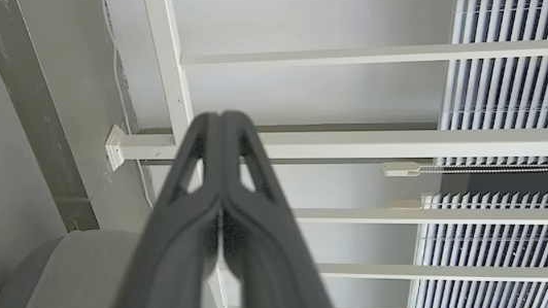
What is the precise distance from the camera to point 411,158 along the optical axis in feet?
3.656

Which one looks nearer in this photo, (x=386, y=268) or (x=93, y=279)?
(x=93, y=279)

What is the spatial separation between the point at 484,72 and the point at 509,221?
36.5cm

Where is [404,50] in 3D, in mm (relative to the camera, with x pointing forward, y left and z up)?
(861, -215, 173)

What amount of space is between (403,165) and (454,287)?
377 millimetres

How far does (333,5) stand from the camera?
105.1 cm

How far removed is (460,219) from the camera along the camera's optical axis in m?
1.130

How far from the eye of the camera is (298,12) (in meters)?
1.063

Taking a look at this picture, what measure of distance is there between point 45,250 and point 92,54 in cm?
39.0

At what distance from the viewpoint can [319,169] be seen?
1.274 m

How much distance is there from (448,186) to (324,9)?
17.76 inches

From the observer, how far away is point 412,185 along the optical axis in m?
1.135

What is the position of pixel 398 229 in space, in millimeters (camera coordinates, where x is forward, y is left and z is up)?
(1250, -285, -172)

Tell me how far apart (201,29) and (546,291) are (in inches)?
39.10

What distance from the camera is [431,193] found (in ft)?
3.719

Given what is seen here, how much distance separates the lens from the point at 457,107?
0.972 metres

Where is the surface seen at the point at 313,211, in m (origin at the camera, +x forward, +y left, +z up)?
(1.158, -0.084, -0.125)

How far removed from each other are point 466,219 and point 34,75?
0.900 m

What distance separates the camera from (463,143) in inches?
38.97
